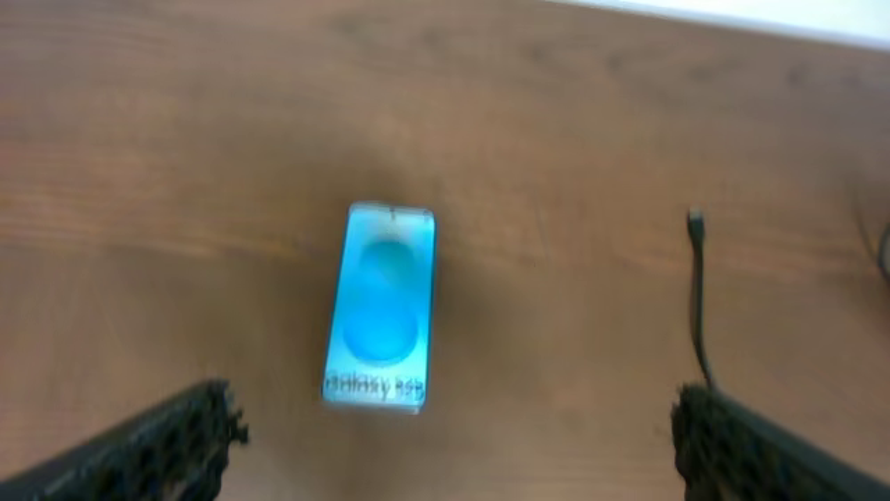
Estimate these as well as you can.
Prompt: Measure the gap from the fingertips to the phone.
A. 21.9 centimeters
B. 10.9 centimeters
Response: A

